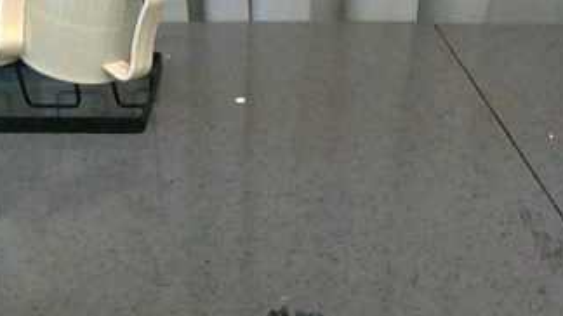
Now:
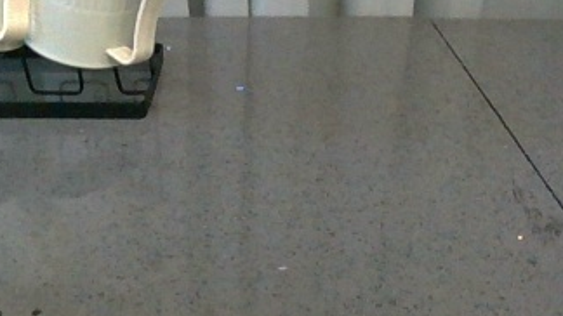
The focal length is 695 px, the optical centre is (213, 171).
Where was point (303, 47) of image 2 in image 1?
[304, 55]
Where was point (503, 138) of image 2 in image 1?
[509, 154]
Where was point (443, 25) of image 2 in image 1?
[448, 31]
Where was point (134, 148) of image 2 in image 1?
[132, 166]
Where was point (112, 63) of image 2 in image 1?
[109, 78]
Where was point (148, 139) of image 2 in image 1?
[147, 156]
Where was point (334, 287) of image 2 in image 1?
out of view
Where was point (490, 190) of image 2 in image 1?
[497, 211]
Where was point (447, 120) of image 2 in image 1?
[452, 135]
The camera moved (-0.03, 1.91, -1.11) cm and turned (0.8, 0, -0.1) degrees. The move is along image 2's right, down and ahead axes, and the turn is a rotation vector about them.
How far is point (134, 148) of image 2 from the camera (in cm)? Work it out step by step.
Match in image 1: (132, 166)
Lens distortion: small
Corrected for the turn = (132, 166) rotated by (-0.8, 0, 0.1) degrees = (132, 176)
Disparity in y = 176 - 148 = 28 px
Pixels from centre = 176 - 171 = 5 px
Depth = (focal length · move down - pixels from centre · move ahead) / disparity = (695 · 1.91 - 5 · (-1.11)) / 28 = (1327.45 - (-5.55)) / 28 = 1333 / 28 = 47.6 cm
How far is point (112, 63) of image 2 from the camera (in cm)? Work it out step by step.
Match in image 1: (109, 78)
Lens distortion: small
Corrected for the turn = (109, 78) rotated by (-0.8, 0, 0.1) degrees = (109, 88)
Disparity in y = 88 - 63 = 25 px
Pixels from centre = 88 - 171 = -83 px
Depth = (focal length · move down - pixels from centre · move ahead) / disparity = (695 · 1.91 - (-83) · (-1.11)) / 25 = (1327.45 - 92.13) / 25 = 1235.32 / 25 = 49.4 cm
